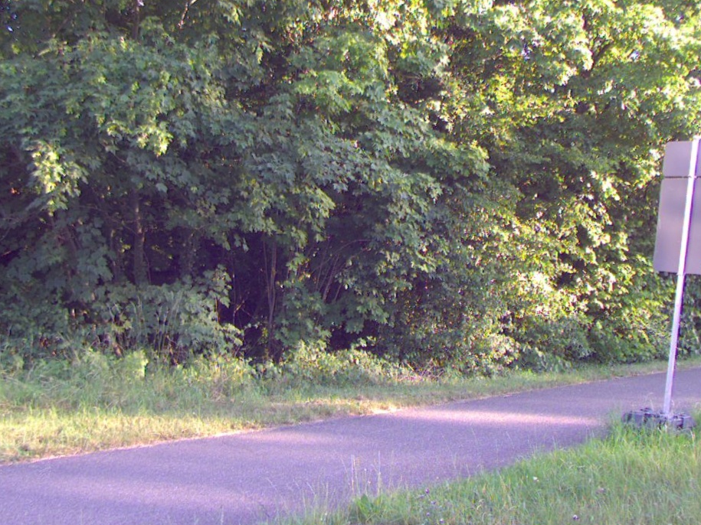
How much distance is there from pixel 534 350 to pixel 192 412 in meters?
7.82

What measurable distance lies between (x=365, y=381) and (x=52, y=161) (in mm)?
5271

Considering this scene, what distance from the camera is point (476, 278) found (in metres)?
12.6

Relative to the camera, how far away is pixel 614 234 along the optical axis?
51.0ft

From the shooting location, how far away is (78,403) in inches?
293

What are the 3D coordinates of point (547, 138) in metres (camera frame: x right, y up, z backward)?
(3.36, 2.04, -13.63)

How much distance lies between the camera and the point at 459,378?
11638 millimetres

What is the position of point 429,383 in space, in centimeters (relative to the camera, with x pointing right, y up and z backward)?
(111, -165, -1090)

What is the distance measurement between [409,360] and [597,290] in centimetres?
524

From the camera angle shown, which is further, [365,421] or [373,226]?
[373,226]

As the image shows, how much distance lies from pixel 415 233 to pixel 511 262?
2.72 m

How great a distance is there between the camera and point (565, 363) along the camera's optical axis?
15214 millimetres

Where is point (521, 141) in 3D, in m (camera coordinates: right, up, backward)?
(2.70, 1.86, -12.65)

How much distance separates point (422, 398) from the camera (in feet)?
31.4

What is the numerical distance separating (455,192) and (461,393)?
3.42 meters

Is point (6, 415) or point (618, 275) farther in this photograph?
point (618, 275)

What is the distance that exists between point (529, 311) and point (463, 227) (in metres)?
2.62

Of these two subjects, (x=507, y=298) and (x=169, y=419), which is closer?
(x=169, y=419)

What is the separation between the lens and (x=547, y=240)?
1330 centimetres

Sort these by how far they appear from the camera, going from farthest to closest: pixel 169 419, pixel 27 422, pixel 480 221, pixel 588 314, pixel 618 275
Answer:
pixel 618 275 > pixel 588 314 > pixel 480 221 > pixel 169 419 > pixel 27 422

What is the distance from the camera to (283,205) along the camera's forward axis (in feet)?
34.6

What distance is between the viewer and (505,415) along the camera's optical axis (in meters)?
8.90

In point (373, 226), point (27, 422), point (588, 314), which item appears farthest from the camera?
point (588, 314)
